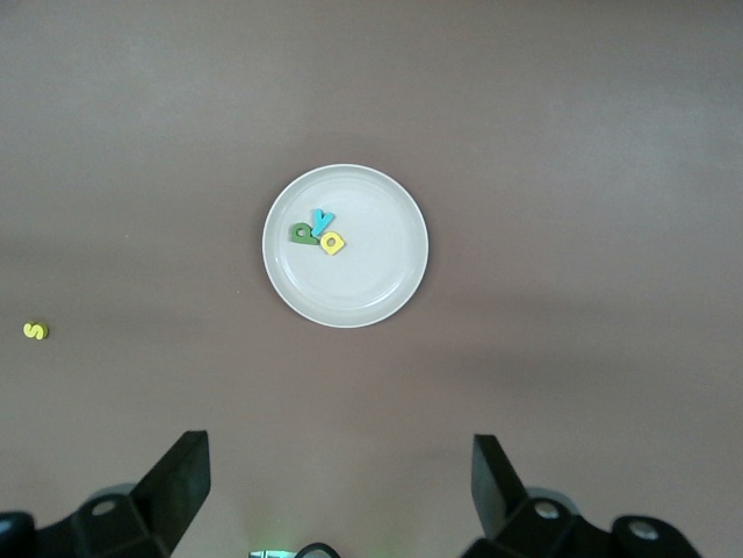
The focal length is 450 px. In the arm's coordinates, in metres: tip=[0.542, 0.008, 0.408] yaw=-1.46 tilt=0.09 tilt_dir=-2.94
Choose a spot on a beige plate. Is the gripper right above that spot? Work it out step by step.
Beige plate: pixel (374, 269)
Spot straight below the gripper: (359, 262)
Gap right in the picture ≈ 0.019 m
Gap up in the picture ≈ -0.009 m
Picture right, in the arm's axes = (cos(yaw), sin(yaw)) = (cos(-1.46), sin(-1.46)) = (0.111, -0.994)
Picture up, in the arm's axes = (-sin(yaw), cos(yaw)) = (0.994, 0.111)
Move = gap right · picture right + gap up · picture up = 0.019 · (0.111, -0.994) + (-0.009) · (0.994, 0.111) = (-0.007, -0.020) m
Goal = tip + move = (0.542, 0.008) + (-0.007, -0.020) = (0.535, -0.012) m
Length of the move = √((-0.007)² + (-0.020)²) = 0.021 m
Lined up (within 0.02 m)? 0.021 ≥ 0.02, so no
